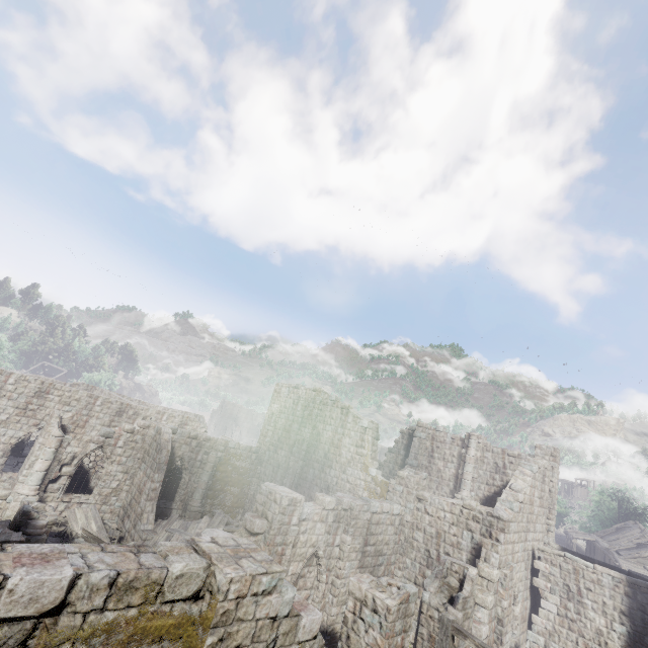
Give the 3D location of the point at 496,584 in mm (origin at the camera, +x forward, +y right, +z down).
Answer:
(14227, 7580, 11448)

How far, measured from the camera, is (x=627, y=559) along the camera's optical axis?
33125mm

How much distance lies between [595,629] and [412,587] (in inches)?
595

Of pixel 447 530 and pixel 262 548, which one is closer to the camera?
pixel 262 548

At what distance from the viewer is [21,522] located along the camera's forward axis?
1371 cm

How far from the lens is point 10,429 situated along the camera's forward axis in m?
19.9

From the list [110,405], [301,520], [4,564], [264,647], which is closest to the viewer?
[4,564]

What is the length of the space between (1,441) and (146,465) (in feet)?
27.8

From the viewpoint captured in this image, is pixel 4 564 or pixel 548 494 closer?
pixel 4 564

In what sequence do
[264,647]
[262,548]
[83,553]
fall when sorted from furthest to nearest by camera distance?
[262,548] → [264,647] → [83,553]

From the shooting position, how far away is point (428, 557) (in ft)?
55.6

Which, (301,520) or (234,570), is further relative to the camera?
(301,520)

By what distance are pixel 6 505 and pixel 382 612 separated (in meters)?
20.2

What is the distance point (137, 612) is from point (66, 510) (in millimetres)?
18988

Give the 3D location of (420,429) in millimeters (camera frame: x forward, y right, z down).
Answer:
(28797, 8594, 9404)

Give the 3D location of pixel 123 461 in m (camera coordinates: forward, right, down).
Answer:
(20.94, -12.99, 8.87)

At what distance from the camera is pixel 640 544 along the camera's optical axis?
34719mm

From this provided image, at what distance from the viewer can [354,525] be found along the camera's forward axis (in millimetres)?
14703

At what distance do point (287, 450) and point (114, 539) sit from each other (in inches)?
488

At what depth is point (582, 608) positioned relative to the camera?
1645 cm

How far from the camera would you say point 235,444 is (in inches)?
1047

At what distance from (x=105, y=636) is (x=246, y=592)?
187 cm

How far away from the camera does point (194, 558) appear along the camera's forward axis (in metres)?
5.06
